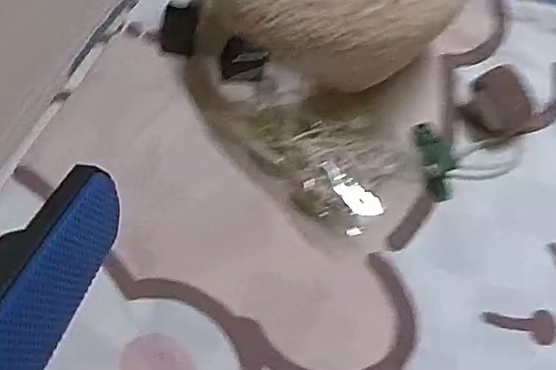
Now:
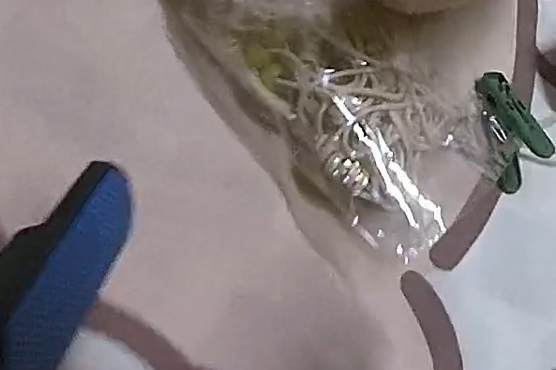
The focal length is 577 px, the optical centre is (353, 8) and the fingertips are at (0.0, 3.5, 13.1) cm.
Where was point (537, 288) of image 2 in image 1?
[468, 260]
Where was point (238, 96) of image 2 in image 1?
[251, 157]
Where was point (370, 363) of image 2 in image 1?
[351, 312]
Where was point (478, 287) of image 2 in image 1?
[423, 260]
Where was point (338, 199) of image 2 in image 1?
[319, 211]
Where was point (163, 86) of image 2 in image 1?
[201, 157]
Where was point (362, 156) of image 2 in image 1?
[326, 181]
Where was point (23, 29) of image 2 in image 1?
[111, 134]
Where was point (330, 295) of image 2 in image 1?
[320, 271]
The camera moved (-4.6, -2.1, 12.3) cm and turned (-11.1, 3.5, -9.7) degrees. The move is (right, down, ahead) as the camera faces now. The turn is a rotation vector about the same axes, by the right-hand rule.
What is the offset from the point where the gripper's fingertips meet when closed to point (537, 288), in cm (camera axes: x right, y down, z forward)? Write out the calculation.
Match in image 1: (468, 260)
Lens distortion: too large to triangulate
Depth: about 19.4 cm
Right of the camera: about 7.0 cm
Down from the camera: about 10.8 cm
From the fingertips = (right, down, depth) - fingertips = (7.0, 10.8, 19.4) - (0.0, 3.5, 13.1) = (7.0, 7.3, 6.3) cm
Would the fingertips close on that exact spot? no
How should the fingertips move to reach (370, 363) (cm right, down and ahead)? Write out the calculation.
Match in image 1: (351, 312)
Lens distortion: noticeable, but triangulation still works here
With the camera's turn undone = (351, 312) rotated by (11.1, -3.5, 9.7) degrees = (279, 175)
Parallax in y = 175 - 363 = -188 px
Pixels from centre = 175 - 8 = 167 px
Depth = (focal length * move down - pixels from centre * move ahead) / parallax = (577 * (-2.1) - 167 * 12.3) / (-188) = (-1211.7 - 2054.1) / (-188) = -3265.8 / (-188) = 17.4 cm
Right of the camera: about 0.6 cm
Down from the camera: about 12.5 cm
From the fingertips = (right, down, depth) - fingertips = (0.6, 12.5, 17.4) - (0.0, 3.5, 13.1) = (0.6, 9.0, 4.3) cm
Would the fingertips close on that exact spot? no
